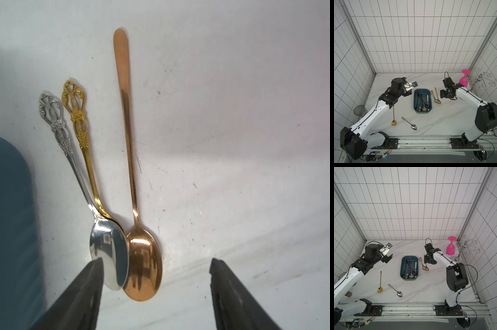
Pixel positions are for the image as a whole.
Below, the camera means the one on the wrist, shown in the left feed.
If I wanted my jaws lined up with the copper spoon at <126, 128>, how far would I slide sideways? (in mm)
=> That's 26 mm left.
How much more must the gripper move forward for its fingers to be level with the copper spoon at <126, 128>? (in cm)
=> 9.1 cm forward.
